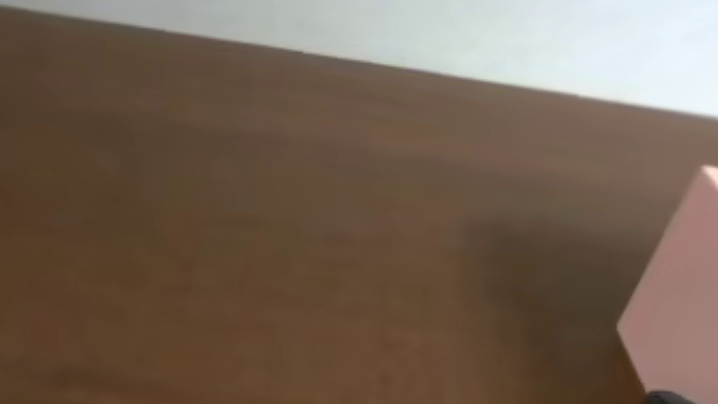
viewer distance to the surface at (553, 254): 42.9 cm.
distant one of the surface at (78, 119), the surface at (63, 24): The surface at (63, 24).
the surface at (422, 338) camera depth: 35.1 cm.
